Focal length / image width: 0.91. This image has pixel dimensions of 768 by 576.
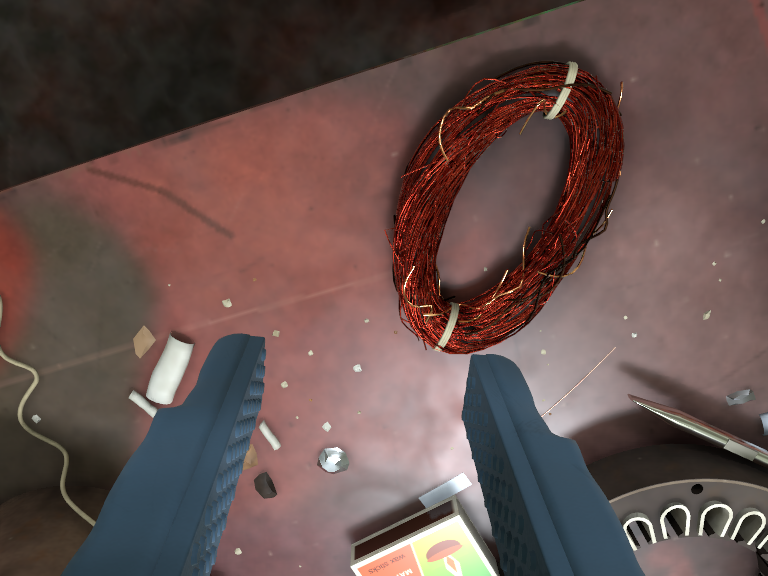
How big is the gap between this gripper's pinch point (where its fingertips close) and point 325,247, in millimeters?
105

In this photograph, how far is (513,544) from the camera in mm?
111

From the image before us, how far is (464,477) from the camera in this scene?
29.6 centimetres

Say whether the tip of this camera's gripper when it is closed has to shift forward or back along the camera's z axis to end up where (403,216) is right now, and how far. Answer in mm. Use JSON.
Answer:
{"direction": "forward", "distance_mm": 82}

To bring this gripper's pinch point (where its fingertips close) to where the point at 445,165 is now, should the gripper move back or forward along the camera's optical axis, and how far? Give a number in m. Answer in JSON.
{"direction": "forward", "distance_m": 0.075}

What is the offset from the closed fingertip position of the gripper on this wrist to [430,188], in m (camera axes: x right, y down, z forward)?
(0.020, -0.056, 0.077)

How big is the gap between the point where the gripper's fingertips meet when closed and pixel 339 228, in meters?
0.105

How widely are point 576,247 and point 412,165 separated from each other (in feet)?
0.214

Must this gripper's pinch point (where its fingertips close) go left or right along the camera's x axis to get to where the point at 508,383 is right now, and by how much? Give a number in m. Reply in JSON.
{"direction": "right", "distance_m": 0.031}

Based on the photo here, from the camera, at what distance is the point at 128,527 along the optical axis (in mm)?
94

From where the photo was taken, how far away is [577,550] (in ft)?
0.324

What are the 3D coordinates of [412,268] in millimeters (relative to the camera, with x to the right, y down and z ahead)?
(10, -7, 252)

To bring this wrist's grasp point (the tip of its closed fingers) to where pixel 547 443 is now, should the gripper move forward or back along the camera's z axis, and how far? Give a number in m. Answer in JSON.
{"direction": "back", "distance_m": 0.040}

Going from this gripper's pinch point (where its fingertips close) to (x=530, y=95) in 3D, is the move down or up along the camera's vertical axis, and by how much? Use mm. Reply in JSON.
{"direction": "up", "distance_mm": 86}

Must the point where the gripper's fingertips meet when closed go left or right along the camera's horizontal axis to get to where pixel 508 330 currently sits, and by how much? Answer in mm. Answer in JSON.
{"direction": "right", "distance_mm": 50}

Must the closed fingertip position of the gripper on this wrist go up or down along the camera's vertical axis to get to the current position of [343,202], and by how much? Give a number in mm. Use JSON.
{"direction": "up", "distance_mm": 52}

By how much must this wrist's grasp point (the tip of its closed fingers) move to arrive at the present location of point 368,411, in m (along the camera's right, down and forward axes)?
(-0.002, 0.029, 0.119)

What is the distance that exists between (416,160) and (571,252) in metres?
0.065

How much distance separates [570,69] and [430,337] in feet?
0.346

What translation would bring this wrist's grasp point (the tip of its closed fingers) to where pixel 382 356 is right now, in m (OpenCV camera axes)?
(0.004, 0.006, 0.111)
